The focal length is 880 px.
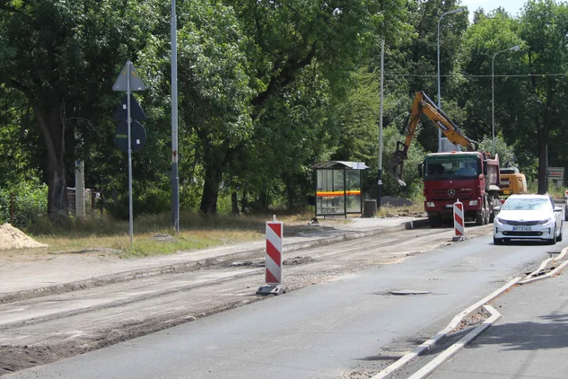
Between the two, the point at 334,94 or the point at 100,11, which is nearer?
the point at 100,11

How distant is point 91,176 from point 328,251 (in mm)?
10923

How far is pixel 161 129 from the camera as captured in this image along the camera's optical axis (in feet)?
91.7

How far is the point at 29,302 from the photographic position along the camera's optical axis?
15.4m

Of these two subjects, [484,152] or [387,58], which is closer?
[484,152]

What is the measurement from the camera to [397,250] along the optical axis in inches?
978

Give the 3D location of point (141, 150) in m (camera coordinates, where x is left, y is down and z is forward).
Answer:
(4.38, -1.21, 27.76)

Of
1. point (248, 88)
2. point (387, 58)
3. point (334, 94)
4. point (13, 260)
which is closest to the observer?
point (13, 260)

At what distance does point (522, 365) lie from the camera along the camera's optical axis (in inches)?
355

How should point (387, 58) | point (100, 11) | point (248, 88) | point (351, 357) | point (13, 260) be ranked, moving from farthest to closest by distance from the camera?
point (387, 58), point (248, 88), point (100, 11), point (13, 260), point (351, 357)

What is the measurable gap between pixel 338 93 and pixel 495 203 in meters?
11.1

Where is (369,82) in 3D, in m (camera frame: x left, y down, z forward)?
(-5.26, -6.63, 54.28)

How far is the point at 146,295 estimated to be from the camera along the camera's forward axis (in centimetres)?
1580

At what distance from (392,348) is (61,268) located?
11.3 m

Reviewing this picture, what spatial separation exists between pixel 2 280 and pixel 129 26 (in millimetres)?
11510

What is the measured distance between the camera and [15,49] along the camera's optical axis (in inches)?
981

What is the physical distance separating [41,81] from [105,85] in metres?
1.84

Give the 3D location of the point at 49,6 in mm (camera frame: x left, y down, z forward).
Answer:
(6644, -5208, 25734)

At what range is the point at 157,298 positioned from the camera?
49.9 ft

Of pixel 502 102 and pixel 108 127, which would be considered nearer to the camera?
pixel 108 127

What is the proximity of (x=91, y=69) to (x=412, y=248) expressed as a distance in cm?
1108

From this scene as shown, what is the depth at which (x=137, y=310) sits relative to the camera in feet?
44.9

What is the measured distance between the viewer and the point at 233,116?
30.5m
